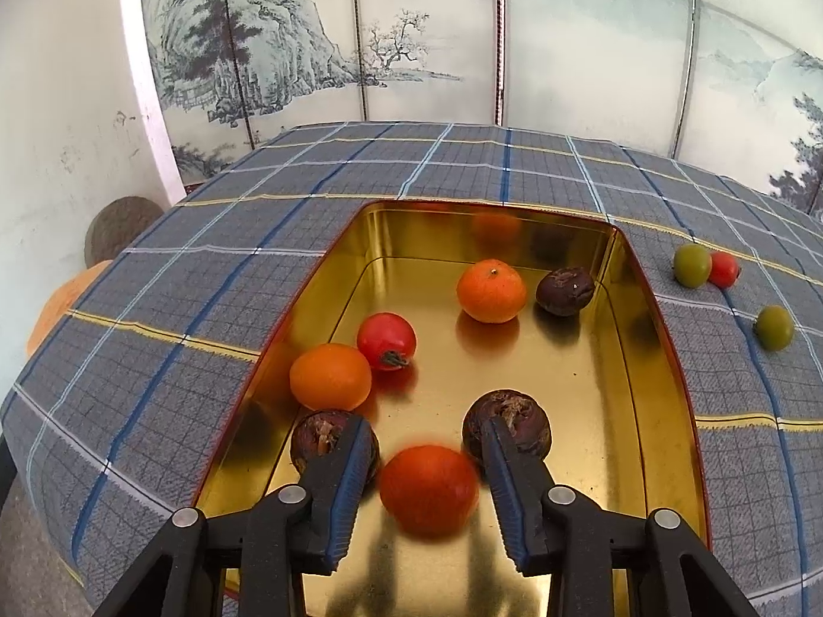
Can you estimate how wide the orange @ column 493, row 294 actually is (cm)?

3.8 centimetres

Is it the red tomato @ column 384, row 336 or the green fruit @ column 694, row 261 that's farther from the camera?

The green fruit

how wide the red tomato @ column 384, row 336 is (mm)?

30 millimetres

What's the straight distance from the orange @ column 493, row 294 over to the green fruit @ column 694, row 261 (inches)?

7.0 inches

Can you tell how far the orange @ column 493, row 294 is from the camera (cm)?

19.7 centimetres

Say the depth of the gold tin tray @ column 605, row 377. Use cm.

18.7 centimetres

